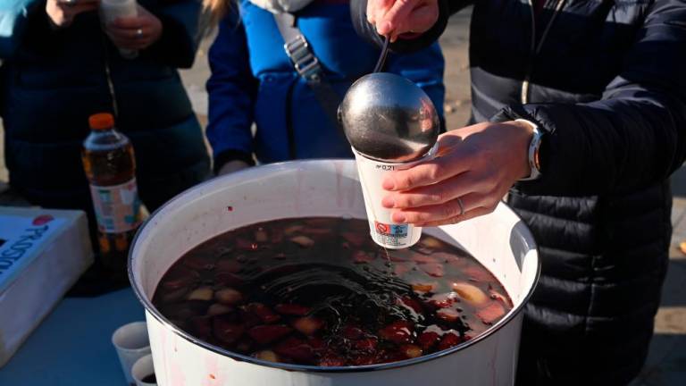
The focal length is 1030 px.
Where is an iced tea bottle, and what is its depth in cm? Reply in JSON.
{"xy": [112, 191], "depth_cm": 156.9}
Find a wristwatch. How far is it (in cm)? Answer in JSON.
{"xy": [533, 151], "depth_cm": 114.7}
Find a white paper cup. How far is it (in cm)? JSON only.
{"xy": [375, 207], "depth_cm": 112.7}
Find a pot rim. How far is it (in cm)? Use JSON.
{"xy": [288, 365], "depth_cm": 96.5}
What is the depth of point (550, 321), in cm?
165.6
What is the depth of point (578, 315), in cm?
163.6
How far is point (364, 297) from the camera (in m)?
1.257
